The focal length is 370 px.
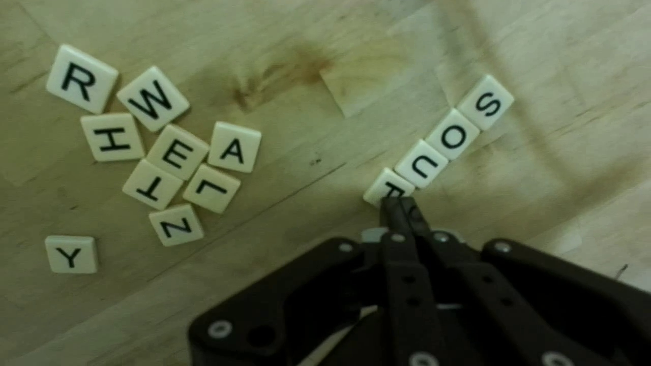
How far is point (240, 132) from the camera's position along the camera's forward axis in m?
0.15

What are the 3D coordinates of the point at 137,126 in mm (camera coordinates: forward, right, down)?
(147, -75, -23)

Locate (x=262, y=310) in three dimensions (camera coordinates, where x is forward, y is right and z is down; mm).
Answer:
(92, -16, 31)

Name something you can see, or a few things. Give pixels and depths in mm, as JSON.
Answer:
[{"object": "brown-stained wooden table", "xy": [304, 208], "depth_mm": 177}]

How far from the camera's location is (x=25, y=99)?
13.8 centimetres

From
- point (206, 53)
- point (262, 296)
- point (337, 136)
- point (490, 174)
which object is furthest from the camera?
point (490, 174)

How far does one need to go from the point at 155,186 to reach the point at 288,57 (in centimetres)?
7.7

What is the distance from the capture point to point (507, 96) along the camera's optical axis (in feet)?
0.54

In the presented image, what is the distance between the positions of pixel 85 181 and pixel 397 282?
136 mm

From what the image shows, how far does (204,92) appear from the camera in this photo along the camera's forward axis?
0.476 feet

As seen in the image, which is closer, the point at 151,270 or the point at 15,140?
the point at 15,140

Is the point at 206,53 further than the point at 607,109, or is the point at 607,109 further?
the point at 607,109

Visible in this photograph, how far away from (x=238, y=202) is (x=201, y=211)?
0.02m

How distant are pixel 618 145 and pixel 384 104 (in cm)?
12.4

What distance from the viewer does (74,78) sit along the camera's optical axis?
0.435ft

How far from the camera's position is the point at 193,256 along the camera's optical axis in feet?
0.60

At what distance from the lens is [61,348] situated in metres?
0.20

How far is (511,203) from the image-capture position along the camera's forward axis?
7.61 inches
